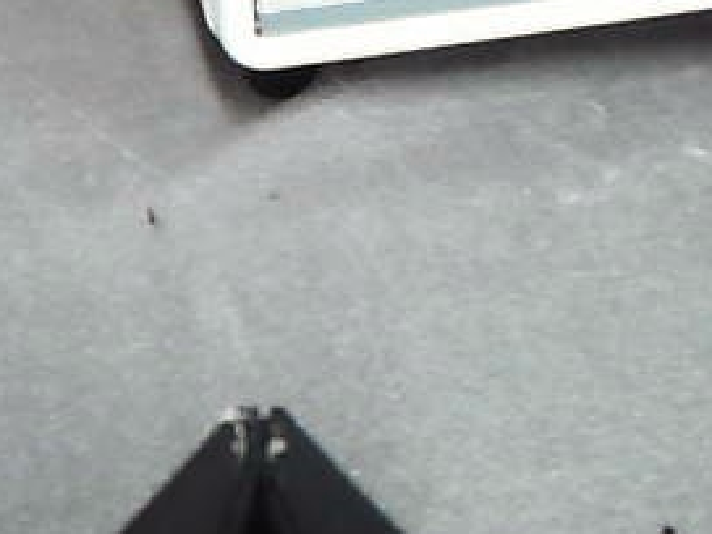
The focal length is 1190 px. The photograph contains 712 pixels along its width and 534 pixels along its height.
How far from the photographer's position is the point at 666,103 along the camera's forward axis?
0.963 ft

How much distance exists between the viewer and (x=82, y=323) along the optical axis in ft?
0.78

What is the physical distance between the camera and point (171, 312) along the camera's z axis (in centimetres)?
24.1

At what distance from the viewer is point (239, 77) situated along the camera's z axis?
0.29m

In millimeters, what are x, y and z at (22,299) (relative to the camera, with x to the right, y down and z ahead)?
(-69, 7, 241)

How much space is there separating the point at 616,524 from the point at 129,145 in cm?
13.7

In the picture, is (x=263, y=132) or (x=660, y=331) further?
(x=263, y=132)

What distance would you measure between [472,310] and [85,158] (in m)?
0.10

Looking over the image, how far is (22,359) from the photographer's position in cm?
23.1

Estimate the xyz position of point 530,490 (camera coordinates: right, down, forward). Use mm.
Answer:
(31, 40, 218)

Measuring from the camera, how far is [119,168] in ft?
0.89

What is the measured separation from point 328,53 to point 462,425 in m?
0.09

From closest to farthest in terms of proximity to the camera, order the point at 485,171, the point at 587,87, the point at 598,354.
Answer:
the point at 598,354 → the point at 485,171 → the point at 587,87

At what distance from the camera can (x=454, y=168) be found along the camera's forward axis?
0.28m

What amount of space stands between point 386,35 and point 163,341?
8.4 cm

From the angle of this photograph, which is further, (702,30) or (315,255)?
(702,30)

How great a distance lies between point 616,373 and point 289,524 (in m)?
0.15

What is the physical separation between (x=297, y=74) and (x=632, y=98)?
8.2 centimetres

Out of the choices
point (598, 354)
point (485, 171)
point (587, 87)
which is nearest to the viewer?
point (598, 354)

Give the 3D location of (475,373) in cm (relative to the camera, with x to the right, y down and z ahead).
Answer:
(2.3, 2.0, 23.5)

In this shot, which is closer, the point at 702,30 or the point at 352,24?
the point at 352,24

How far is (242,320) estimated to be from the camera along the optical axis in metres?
0.24

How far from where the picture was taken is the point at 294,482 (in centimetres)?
11.0
